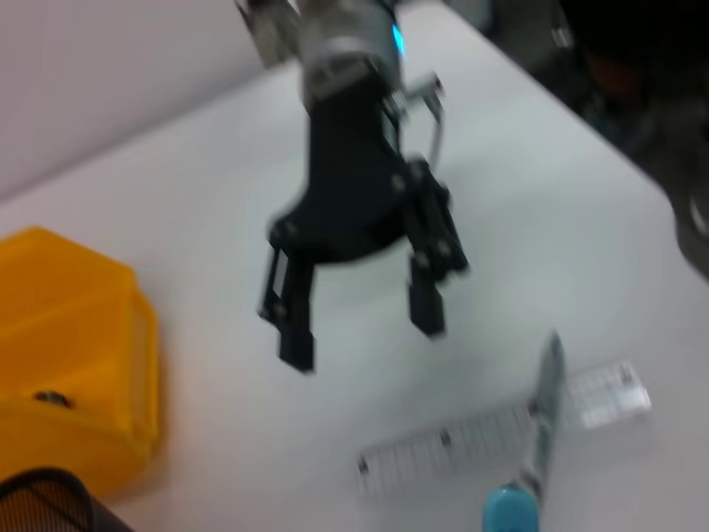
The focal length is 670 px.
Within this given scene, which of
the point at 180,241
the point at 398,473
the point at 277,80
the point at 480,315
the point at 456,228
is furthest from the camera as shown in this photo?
the point at 277,80

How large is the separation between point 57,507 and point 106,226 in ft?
1.135

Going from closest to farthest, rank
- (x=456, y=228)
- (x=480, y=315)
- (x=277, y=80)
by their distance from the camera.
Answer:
(x=480, y=315)
(x=456, y=228)
(x=277, y=80)

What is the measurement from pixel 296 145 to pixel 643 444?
1.215 feet

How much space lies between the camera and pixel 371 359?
0.417m

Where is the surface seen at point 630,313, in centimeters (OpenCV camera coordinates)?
(15.8, 2.5, 37.8)

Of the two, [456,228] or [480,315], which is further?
[456,228]

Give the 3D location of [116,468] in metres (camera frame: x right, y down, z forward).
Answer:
(-0.133, 0.116, 0.394)

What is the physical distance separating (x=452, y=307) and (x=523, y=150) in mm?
143

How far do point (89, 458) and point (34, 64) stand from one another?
473 millimetres

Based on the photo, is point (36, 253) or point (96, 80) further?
point (96, 80)

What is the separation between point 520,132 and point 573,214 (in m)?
0.095

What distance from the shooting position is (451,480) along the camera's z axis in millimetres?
351

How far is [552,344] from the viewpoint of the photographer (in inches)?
14.91

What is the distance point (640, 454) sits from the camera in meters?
0.329

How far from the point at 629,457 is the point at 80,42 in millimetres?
635

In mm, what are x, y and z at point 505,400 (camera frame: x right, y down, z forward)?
(86, 72, 367)

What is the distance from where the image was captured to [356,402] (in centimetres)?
40.1

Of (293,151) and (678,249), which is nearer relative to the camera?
(678,249)

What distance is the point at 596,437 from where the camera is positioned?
34.1 centimetres

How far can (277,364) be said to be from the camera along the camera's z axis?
0.441 m

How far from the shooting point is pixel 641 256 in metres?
0.399

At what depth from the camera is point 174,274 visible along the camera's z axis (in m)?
0.532
